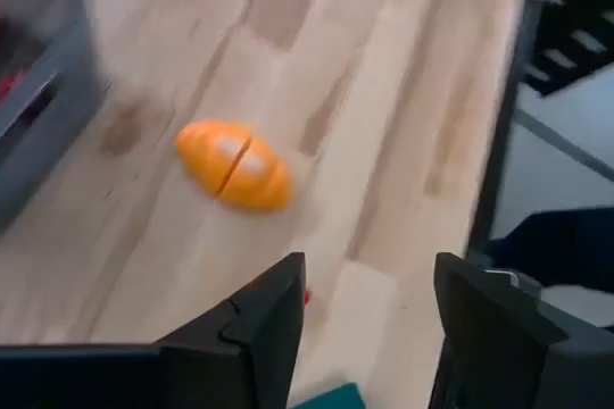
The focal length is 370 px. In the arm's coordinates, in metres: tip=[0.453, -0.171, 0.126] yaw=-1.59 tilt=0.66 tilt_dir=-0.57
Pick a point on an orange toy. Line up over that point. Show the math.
Orange toy: at (233, 164)
Going straight down, the gripper lands at: (279, 278)
Error right in the picture ≈ -0.034 m
Error up in the picture ≈ 0.061 m
Picture right, in the arm's axes = (cos(yaw), sin(yaw)) = (cos(-1.59), sin(-1.59)) = (-0.019, -1.000)
Picture up, in the arm's axes = (-sin(yaw), cos(yaw)) = (1.000, -0.019)
Move = error right * picture right + error up * picture up = -0.034 * (-0.019, -1.000) + 0.061 * (1.000, -0.019) = (0.062, 0.033) m
New position = tip + move = (0.453, -0.171) + (0.062, 0.033) = (0.515, -0.138) m
Distance to move = sqrt(0.062^2 + 0.033^2) = 0.070 m
Lined up to begin with (within 0.02 m)? 0.070 >= 0.02, so no
